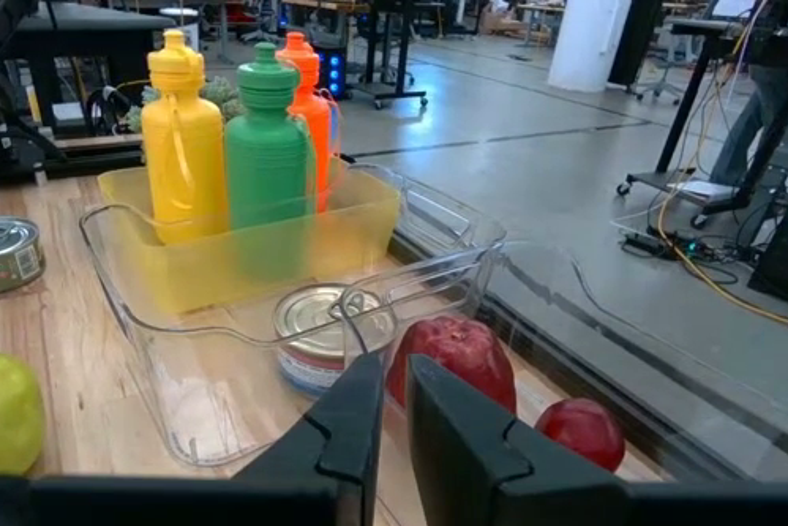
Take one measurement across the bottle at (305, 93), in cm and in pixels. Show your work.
Physical size ≈ 15.8 cm
Edge pixels: (292, 31), (328, 192)
Size in the image = √((328 − 292)² + (192 − 31)²) = 165 px
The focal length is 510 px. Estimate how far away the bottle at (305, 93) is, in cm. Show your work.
Distance from the camera = focal length × physical size ÷ size in the image = 510 × 15.8 ÷ 165 = 48.8 cm
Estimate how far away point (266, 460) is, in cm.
6.2
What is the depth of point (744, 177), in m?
2.715
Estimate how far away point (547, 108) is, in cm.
522.0
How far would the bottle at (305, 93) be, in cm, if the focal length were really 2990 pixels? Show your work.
Distance from the camera = focal length × physical size ÷ size in the image = 2990 × 15.8 ÷ 165 = 286.3 cm
